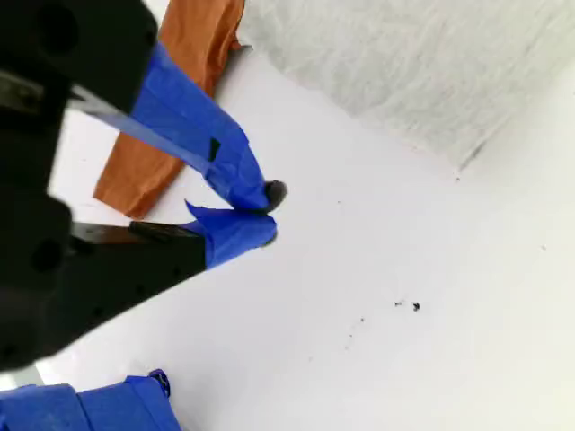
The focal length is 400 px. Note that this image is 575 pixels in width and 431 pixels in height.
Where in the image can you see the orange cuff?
(142, 171)

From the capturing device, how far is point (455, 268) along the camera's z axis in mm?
233
